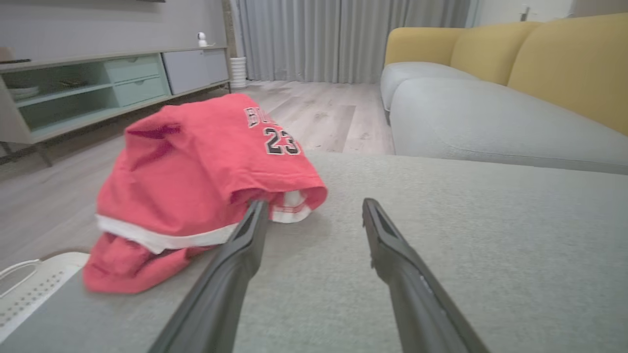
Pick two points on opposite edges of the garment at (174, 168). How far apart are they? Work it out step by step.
Actual size: about 12.9 cm
Endpoints: (151, 116), (210, 248)
Size in the image = sqrt((210 - 151)^2 + (248 - 116)^2) = 145 px
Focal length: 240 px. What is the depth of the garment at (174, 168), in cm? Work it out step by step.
Distance = focal length * actual size / size in the image = 240 * 12.9 / 145 = 21.4 cm
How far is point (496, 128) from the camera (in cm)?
57.4
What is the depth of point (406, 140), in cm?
86.0
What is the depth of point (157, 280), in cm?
19.2
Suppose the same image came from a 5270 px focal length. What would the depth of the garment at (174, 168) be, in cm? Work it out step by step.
Distance = focal length * actual size / size in the image = 5270 * 12.9 / 145 = 468.8 cm
